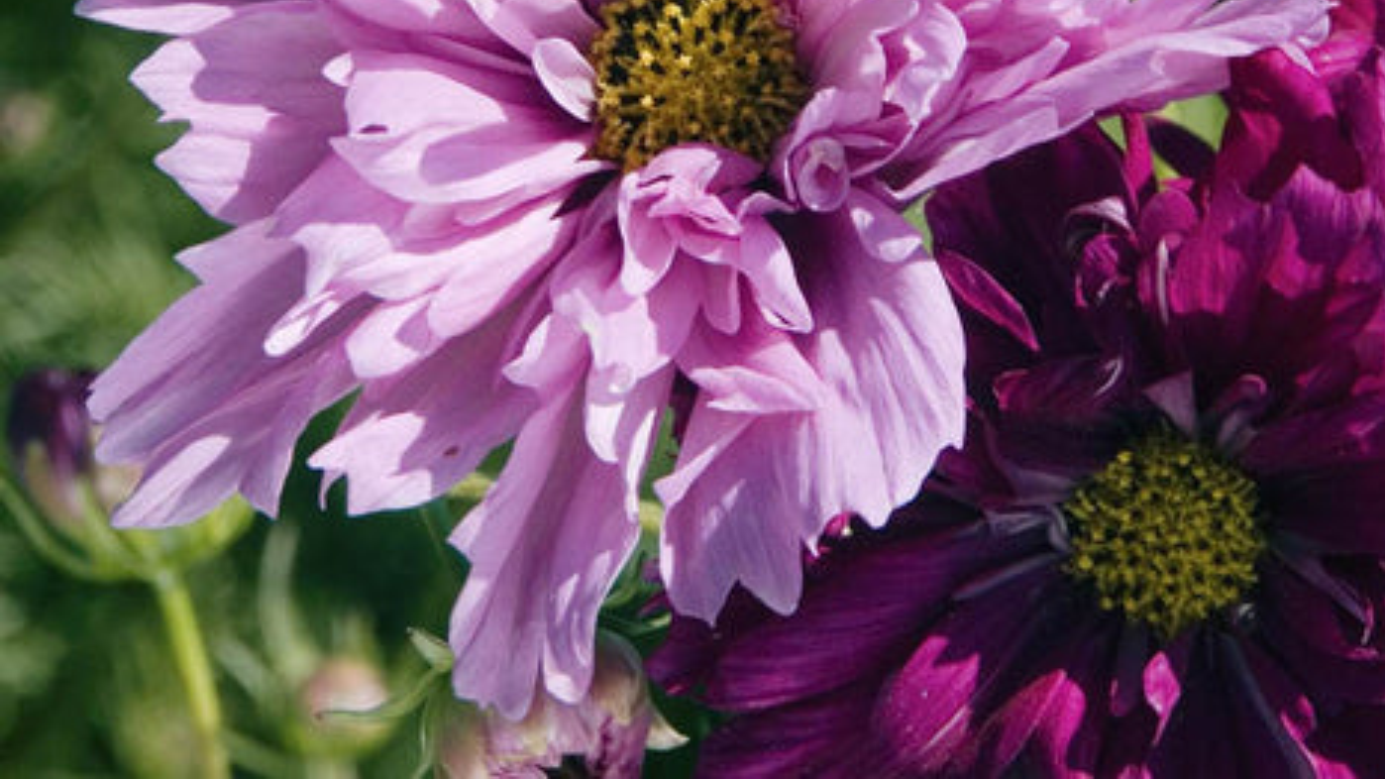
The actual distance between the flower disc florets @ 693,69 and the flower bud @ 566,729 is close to 4.6 cm.
